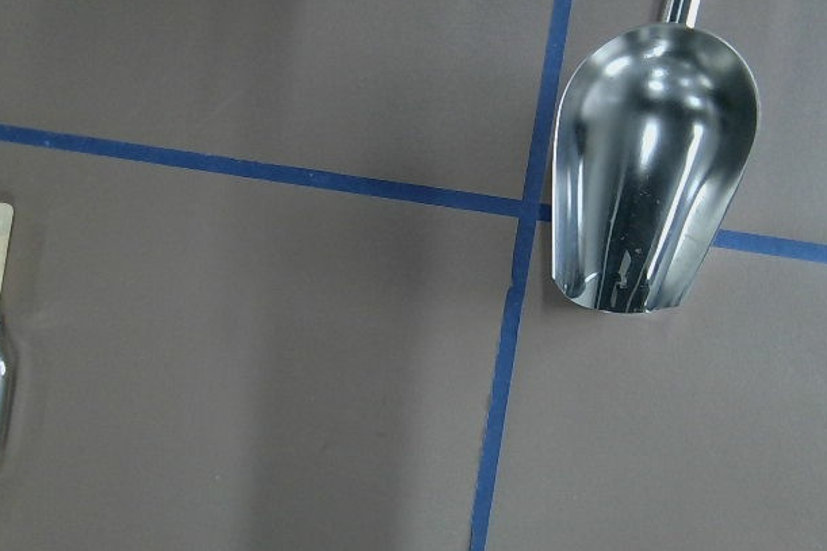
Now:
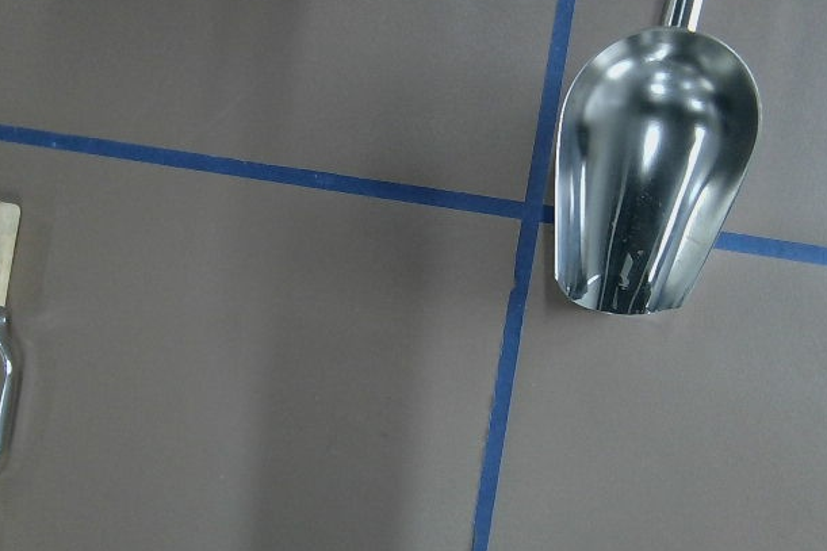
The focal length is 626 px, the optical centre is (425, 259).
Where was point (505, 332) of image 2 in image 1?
[503, 331]
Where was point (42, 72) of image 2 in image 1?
[35, 70]
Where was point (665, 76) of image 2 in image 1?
[663, 73]
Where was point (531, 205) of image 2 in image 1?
[528, 203]
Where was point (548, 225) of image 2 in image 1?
[546, 223]
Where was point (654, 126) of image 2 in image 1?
[652, 123]
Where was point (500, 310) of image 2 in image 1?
[497, 309]
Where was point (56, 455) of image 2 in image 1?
[51, 456]
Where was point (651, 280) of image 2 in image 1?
[649, 279]
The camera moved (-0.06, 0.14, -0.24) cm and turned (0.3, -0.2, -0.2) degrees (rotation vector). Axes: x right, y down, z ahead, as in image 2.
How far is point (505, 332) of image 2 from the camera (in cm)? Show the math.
In image 1: (503, 331)
Lens distortion: small
Without the rotation = (503, 331) rotated by (-0.3, 0.2, 0.2) degrees = (505, 335)
Parallax in y = 335 - 332 = 3 px, too small to triangulate
Depth by eye: about 35.4 cm
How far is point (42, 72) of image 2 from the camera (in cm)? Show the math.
In image 1: (35, 70)
Lens distortion: small
Without the rotation = (35, 70) rotated by (-0.3, 0.2, 0.2) degrees = (39, 73)
Parallax in x = 39 - 42 = -3 px, too small to triangulate
Depth by eye: about 37.9 cm
